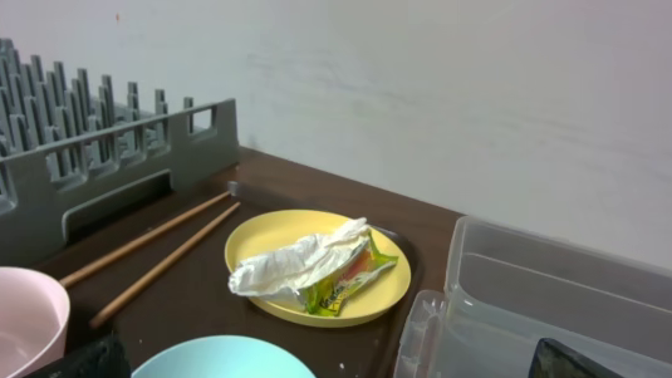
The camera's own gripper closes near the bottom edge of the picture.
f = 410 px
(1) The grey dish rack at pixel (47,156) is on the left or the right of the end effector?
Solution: Left
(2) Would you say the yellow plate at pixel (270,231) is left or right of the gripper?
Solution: Left
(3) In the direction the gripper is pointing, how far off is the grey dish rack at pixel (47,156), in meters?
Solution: About 0.275 m
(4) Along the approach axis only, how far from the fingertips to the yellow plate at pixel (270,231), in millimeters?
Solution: About 336 mm
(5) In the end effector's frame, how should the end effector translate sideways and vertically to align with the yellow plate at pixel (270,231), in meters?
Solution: Left: 0.061 m and down: 0.124 m
